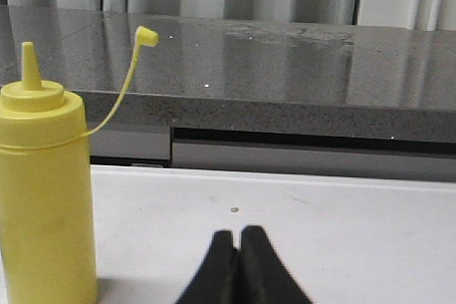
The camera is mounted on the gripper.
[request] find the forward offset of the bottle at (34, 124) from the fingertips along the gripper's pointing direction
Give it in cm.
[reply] 17.8 cm.
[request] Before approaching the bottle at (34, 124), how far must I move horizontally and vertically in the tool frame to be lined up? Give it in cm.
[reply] 12.4 cm to the left / 2.8 cm down.
